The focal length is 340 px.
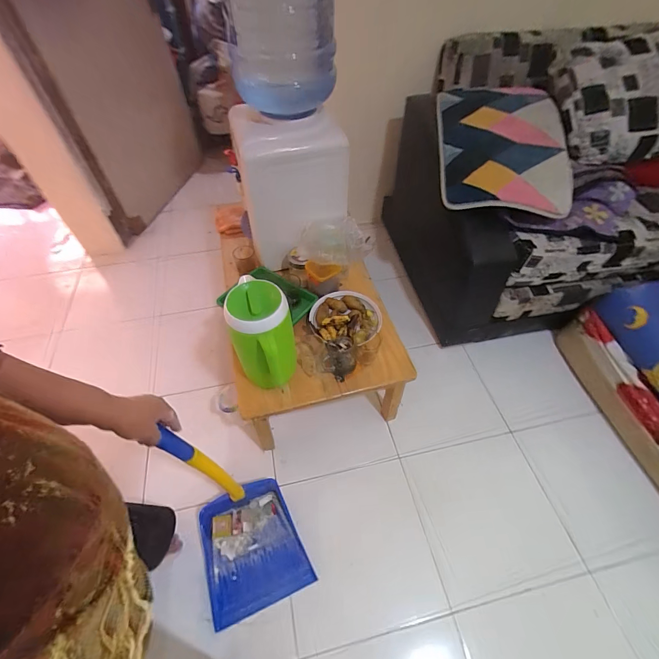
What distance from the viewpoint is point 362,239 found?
1004 mm

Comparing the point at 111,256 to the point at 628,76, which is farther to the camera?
the point at 111,256

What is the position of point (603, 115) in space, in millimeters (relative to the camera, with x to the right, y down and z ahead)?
(804, -627, 1009)

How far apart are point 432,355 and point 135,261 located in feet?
4.634

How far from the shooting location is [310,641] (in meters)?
0.842

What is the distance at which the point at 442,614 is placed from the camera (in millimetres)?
859

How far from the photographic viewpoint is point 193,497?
1.028 m

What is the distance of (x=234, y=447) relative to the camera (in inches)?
44.54

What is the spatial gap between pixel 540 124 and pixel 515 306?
22.25 inches

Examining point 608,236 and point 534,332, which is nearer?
point 608,236

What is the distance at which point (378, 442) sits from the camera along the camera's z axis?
112.1 centimetres

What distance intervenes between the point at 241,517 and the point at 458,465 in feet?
2.256

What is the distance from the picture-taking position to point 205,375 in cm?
139.3

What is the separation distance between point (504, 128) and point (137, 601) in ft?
4.452

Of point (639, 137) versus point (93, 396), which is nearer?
point (93, 396)

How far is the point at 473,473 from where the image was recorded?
3.606 ft

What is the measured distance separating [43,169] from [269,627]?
1.733 metres

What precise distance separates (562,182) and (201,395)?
4.380 feet

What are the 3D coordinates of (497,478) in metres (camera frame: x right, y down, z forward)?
(0.528, 0.468, 1.079)

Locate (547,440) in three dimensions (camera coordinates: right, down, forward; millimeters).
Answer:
(714, 363, 1125)

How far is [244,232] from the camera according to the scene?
1257 mm

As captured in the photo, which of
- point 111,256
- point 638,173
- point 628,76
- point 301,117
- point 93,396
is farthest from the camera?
point 111,256

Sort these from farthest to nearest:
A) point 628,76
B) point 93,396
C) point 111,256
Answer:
point 111,256 > point 628,76 > point 93,396
